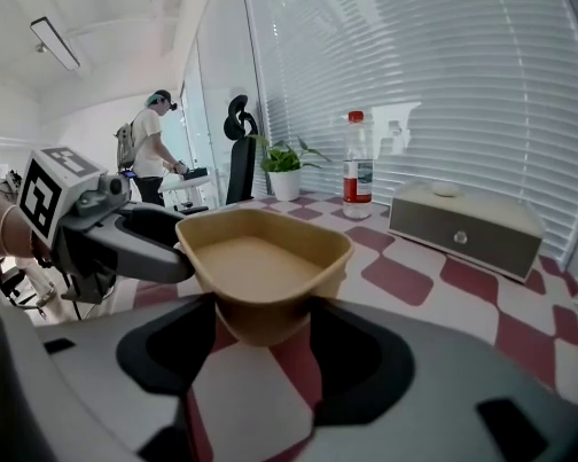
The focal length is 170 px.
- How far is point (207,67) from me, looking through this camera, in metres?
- 1.016 metres
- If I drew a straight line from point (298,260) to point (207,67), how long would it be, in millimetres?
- 1826 millimetres
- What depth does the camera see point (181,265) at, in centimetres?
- 11.5 centimetres
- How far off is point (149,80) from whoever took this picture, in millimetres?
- 1876 millimetres
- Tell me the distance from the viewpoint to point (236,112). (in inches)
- 25.8 inches
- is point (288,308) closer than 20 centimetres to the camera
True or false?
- true
